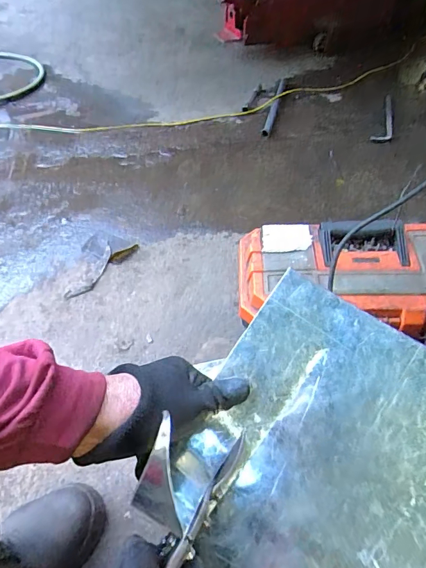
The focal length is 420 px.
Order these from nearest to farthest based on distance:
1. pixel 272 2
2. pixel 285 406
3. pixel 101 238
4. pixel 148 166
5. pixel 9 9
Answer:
1. pixel 285 406
2. pixel 101 238
3. pixel 148 166
4. pixel 272 2
5. pixel 9 9

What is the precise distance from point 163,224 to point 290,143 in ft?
1.58

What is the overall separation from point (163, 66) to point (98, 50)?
264mm

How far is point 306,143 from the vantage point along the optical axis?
123.6cm

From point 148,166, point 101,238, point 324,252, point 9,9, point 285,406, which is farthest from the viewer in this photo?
point 9,9

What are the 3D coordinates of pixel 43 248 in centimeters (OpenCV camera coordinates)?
(-40.2, -8.5, 100.0)

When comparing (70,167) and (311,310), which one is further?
(70,167)

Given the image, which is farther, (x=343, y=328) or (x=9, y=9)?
(x=9, y=9)

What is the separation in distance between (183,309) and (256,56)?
3.734 feet

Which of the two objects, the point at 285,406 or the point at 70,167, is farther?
the point at 70,167

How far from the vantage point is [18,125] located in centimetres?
134.7

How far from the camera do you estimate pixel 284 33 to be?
1.51 m

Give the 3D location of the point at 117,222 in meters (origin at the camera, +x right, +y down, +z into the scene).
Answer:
(-0.239, -0.154, 1.054)

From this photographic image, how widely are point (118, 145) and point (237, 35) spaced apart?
2.150 feet

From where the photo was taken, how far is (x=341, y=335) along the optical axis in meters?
0.38

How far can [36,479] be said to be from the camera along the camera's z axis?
673 mm

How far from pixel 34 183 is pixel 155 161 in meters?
0.34

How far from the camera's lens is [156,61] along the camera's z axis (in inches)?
64.95

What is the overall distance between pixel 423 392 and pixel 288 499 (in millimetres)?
144

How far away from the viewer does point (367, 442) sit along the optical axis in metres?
0.35

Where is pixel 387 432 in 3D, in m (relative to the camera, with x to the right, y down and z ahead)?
(0.145, 0.123, 0.349)

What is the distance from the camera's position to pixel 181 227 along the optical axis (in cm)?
102.5

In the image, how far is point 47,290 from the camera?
0.90 meters
